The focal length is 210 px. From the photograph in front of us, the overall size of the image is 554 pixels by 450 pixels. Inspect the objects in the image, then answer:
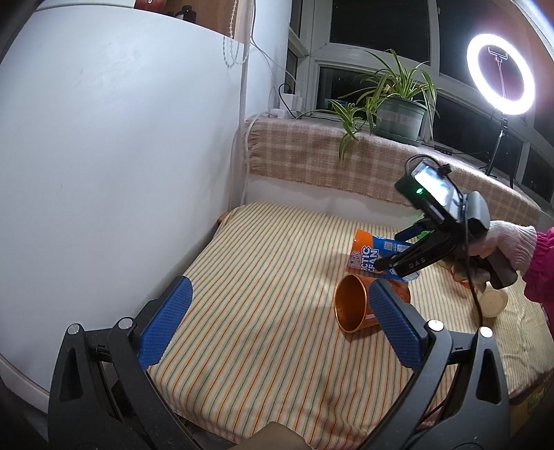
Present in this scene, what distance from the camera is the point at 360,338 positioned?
228 mm

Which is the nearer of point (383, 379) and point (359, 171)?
point (383, 379)

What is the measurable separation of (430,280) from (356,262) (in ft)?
0.598

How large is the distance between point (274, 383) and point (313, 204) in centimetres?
39.8

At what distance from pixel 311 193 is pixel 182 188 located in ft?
0.944

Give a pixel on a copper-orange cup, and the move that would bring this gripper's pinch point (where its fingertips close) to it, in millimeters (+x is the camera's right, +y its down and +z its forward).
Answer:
[353, 306], offset (96, 75, 113)

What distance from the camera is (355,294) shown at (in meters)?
0.246

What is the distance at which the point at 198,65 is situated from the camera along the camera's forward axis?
0.878 feet

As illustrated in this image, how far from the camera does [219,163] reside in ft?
1.415

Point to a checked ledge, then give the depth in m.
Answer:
[346,156], 0.426 m

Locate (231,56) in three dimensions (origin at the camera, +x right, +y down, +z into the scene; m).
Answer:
(-0.097, -0.340, 0.337)

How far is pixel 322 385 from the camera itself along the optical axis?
17.7 cm

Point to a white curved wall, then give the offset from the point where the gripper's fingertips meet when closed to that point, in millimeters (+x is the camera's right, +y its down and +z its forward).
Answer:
(104, 156), offset (-200, -109, 45)

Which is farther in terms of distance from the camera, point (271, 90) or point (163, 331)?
point (271, 90)

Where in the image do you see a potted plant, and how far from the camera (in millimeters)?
(398, 114), 422 millimeters

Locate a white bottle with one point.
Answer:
(493,301)

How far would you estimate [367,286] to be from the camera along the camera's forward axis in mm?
214

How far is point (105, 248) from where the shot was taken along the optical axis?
7.97 inches

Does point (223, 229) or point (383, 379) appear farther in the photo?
point (223, 229)

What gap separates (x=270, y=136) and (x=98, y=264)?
16.28 inches

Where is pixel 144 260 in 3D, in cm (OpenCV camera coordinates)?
(-20.8, 6.3, 28.0)

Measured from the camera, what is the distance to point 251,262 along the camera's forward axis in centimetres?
35.2
